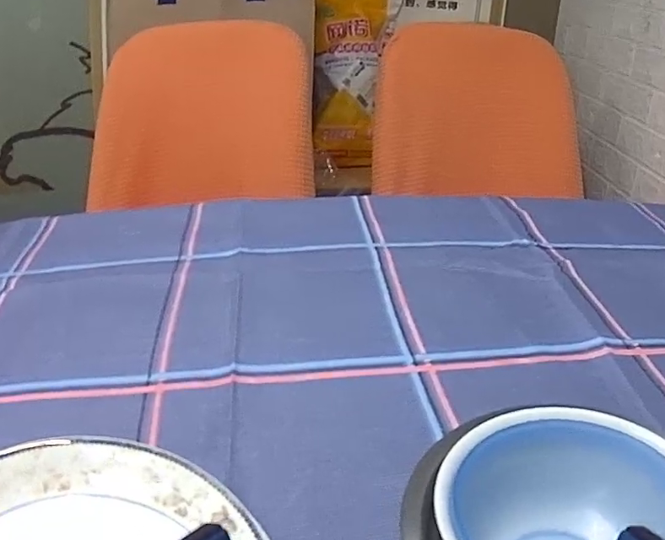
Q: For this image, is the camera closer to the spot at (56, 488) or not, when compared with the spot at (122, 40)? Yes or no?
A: Yes
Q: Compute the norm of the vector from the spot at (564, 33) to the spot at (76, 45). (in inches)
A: approx 45.6 in
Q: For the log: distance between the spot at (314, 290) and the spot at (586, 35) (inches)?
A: That's roughly 43.9 in.
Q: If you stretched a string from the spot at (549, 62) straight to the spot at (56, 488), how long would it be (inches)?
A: Estimated: 41.3 in.
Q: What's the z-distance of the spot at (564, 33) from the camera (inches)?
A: I'd estimate 53.3 in.
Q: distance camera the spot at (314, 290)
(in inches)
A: Approximately 17.5 in.
